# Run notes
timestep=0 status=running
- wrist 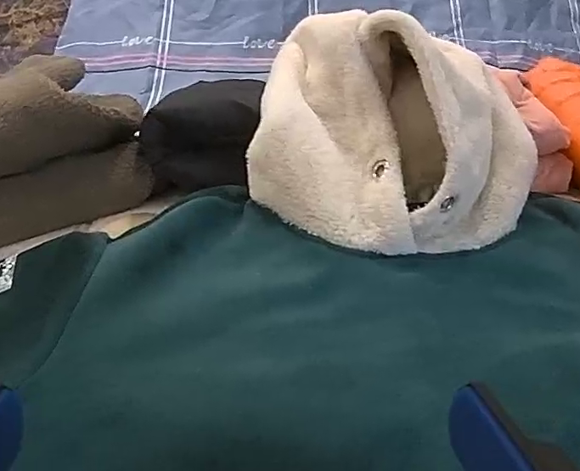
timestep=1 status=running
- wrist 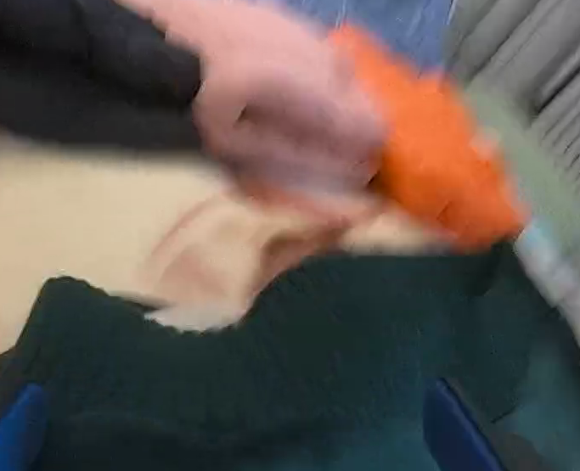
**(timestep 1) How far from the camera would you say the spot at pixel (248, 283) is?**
The spot at pixel (248, 283) sits about 12.5in away.

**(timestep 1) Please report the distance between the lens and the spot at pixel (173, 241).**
I'd estimate 11.9in.

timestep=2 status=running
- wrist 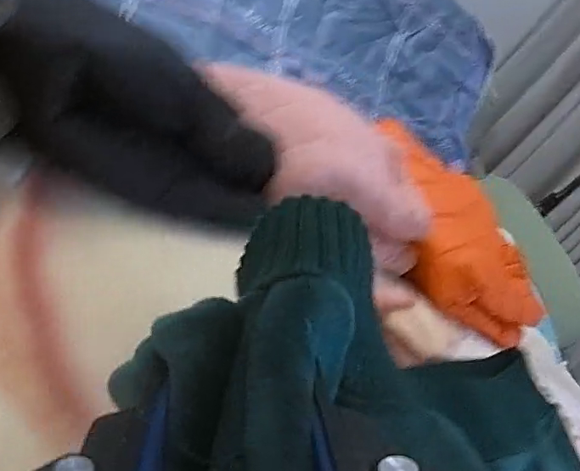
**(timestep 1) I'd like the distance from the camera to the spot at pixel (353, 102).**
That's 17.9in.

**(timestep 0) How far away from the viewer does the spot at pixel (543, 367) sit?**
It's 10.8in away.

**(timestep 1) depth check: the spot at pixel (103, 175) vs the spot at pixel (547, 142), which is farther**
Looks like the spot at pixel (547, 142).

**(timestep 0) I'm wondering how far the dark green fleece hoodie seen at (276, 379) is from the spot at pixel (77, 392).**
I get 4.3in.

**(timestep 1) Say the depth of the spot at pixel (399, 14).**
It's about 47.1in away.

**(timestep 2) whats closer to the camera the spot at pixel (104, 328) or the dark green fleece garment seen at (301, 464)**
That would be the dark green fleece garment seen at (301, 464).

